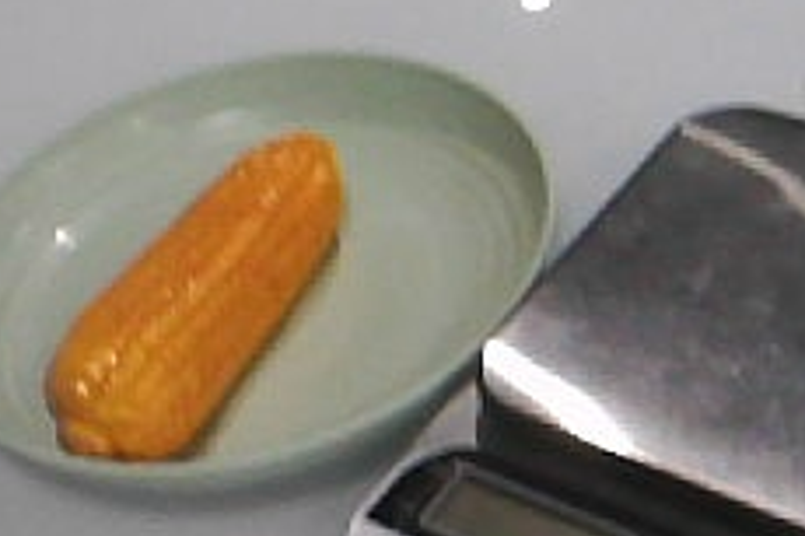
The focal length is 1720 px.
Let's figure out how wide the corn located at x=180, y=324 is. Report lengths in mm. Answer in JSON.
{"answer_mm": 45}
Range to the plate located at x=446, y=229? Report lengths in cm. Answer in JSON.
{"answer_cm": 55.6}
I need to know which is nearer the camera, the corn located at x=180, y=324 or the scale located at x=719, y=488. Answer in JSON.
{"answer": "scale"}
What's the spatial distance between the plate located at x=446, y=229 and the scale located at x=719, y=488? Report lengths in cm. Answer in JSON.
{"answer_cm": 17.0}
